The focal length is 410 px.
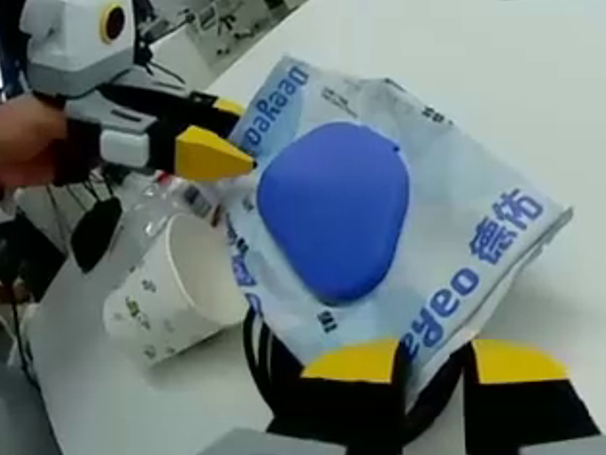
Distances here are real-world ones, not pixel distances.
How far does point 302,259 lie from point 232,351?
8.8cm

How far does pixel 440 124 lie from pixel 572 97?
0.116m

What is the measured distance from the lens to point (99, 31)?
0.225m

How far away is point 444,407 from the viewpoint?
0.462ft

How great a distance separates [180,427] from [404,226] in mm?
180

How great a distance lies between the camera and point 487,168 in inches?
5.01

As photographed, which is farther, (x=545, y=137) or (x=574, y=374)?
(x=545, y=137)

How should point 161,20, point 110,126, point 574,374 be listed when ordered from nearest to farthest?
point 574,374
point 110,126
point 161,20

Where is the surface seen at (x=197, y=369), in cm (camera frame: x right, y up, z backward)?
(-6.9, -8.7, -23.6)

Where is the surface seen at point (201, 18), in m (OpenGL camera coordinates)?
(-1.338, 2.340, -4.257)

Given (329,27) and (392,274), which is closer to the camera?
(392,274)

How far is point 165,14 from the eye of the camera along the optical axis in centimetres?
478.3

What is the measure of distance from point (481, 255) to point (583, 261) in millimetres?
65

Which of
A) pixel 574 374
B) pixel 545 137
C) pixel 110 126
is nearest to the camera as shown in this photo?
pixel 574 374

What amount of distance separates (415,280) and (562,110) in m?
0.152

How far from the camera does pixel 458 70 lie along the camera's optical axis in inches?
10.99

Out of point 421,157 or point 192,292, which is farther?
point 192,292

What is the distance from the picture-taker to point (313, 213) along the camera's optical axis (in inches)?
7.40

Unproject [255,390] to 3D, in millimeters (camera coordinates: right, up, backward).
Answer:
(-29, -86, -203)

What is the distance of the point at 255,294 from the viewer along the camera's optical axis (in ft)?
0.659

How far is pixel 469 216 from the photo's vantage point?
126 mm

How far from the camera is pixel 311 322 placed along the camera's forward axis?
0.164 metres

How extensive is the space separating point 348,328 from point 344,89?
0.436 feet
